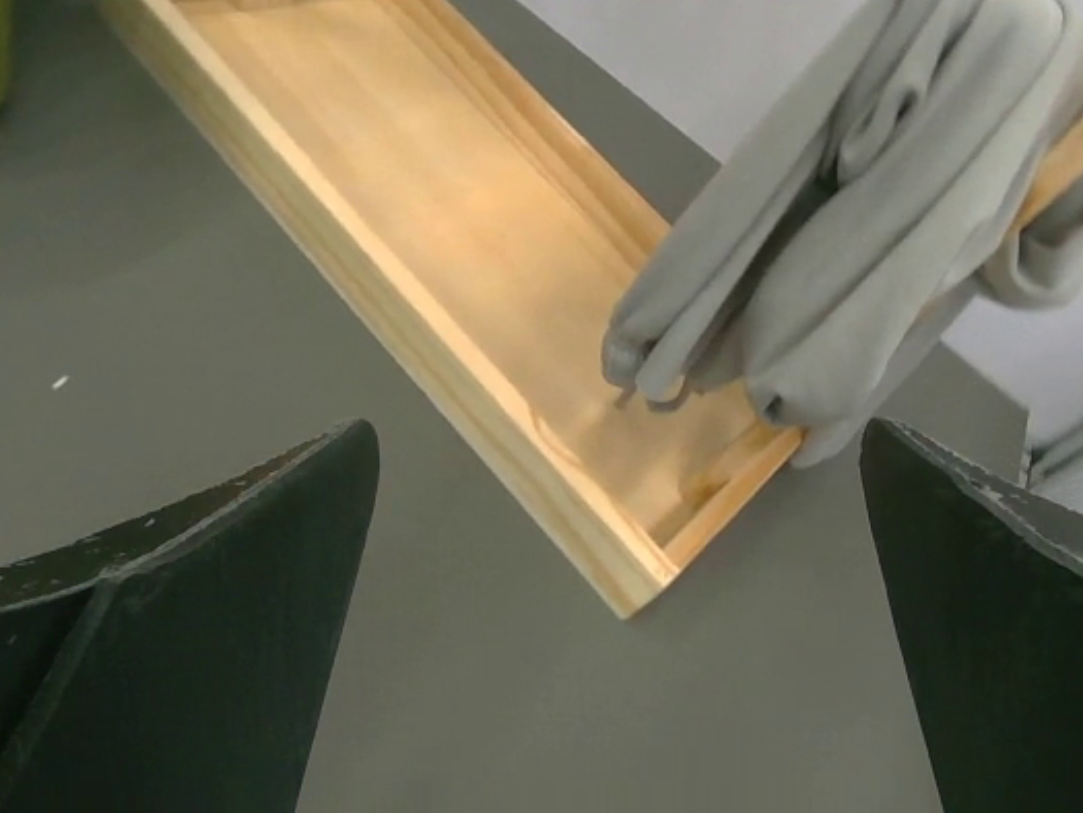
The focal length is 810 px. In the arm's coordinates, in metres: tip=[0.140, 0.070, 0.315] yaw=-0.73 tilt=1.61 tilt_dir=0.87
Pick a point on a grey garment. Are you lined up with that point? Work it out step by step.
Grey garment: pixel (852, 225)
Where the gripper would land, going straight down: (309, 800)
Offset right in the picture: about 0.130 m
Offset up in the picture: about 0.178 m
Picture right, in the arm's axes = (cos(yaw), sin(yaw)) = (cos(-0.73), sin(-0.73)) = (0.745, -0.667)
Picture up, in the arm's axes = (-sin(yaw), cos(yaw)) = (0.667, 0.745)
Move = offset right * picture right + offset up * picture up = 0.130 * (0.745, -0.667) + 0.178 * (0.667, 0.745) = (0.216, 0.046) m
New position = tip + move = (0.140, 0.070) + (0.216, 0.046) = (0.356, 0.116) m
Length of the move = sqrt(0.216^2 + 0.046^2) = 0.221 m
Lined up (within 0.02 m)? 0.221 >= 0.02, so no
